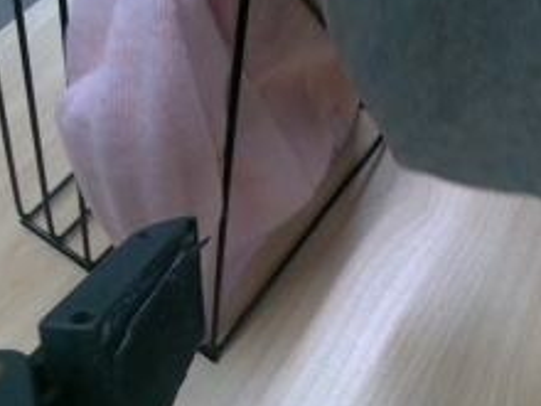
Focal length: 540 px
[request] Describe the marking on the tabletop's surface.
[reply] Pale wood grain
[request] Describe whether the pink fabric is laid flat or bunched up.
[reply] The pink fabric is bunched up and draped inside the black wire frame.
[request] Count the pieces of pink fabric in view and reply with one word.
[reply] One
[request] Distance from camera: which is greater, the pink cloth near (173,79) or point (515,217)? Use a full sentence.
[reply] Between point (515,217) and the pink cloth near (173,79), the one that lies farther from the camera is point (515,217).
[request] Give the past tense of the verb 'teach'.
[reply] Taught
